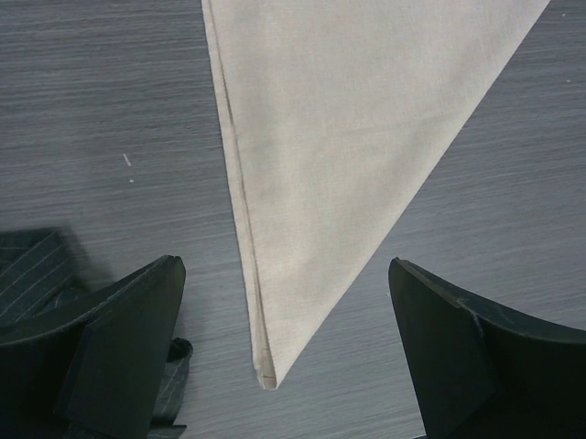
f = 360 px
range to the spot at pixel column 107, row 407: 8.7 centimeters.
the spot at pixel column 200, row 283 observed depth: 32.9 centimeters.
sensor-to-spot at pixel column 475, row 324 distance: 8.0 centimeters.
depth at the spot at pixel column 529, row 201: 38.1 centimeters.
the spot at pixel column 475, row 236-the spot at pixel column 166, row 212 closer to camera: The spot at pixel column 166, row 212.
